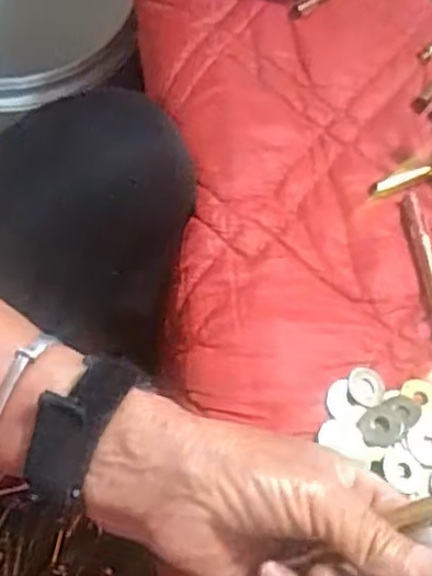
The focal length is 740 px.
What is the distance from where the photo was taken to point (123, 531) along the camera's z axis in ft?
1.01

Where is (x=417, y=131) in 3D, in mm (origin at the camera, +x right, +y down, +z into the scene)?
(129, -101, 474)

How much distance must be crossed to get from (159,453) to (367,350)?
153 millimetres

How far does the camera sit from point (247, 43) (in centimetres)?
49.8

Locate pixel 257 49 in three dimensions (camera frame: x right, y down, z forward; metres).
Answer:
(0.028, -0.160, 0.496)

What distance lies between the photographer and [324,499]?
289 millimetres

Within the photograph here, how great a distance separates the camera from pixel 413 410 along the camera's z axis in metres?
0.38

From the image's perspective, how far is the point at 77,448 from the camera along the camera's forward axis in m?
0.30

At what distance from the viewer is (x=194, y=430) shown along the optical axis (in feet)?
0.99

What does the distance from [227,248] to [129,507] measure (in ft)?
0.56

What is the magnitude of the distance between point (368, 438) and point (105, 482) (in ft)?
0.47

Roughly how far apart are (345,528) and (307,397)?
103 millimetres

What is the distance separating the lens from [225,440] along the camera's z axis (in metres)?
0.30

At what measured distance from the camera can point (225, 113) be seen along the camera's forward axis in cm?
46.4

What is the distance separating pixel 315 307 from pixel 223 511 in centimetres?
15.1

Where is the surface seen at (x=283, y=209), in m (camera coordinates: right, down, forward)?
(0.040, -0.047, 0.439)

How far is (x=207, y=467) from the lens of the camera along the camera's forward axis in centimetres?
29.2

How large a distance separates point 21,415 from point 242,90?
0.27 meters
